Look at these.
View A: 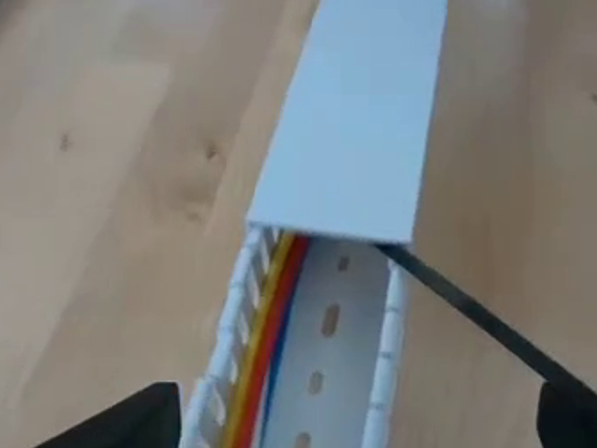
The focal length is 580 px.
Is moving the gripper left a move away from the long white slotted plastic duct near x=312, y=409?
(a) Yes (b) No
b
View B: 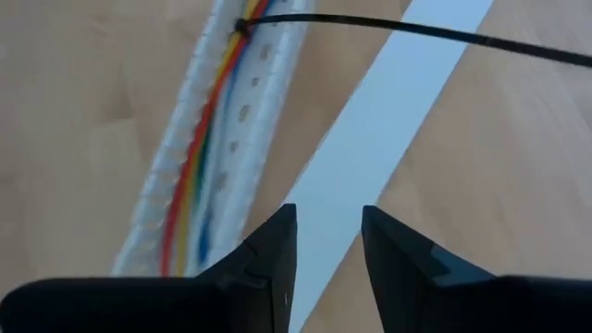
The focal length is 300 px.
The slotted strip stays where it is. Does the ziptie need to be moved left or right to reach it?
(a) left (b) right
a
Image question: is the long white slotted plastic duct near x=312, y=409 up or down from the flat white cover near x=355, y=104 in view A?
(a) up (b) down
b
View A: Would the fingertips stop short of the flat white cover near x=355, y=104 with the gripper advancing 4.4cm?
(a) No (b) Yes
b
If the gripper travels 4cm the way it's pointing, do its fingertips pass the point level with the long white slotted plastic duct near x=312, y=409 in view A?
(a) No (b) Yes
a
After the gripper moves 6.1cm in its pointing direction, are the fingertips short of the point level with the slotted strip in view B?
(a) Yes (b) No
a
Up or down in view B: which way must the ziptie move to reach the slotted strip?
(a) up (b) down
b
